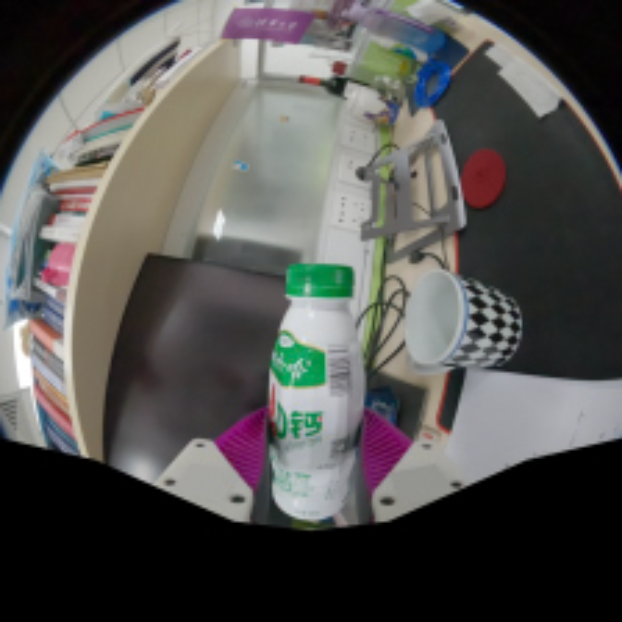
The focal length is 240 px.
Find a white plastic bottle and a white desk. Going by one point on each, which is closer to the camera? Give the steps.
White plastic bottle: at (315, 390), depth ≈ 10.4 cm
White desk: at (279, 173), depth ≈ 48.0 cm
Depths: 10.4 < 48.0
Closer: white plastic bottle
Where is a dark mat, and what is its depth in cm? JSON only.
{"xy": [195, 329], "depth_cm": 33.9}
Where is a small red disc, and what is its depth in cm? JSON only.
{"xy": [490, 179], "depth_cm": 18.8}
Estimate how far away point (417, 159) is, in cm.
36.3
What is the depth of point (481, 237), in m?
0.217
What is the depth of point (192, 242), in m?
0.438
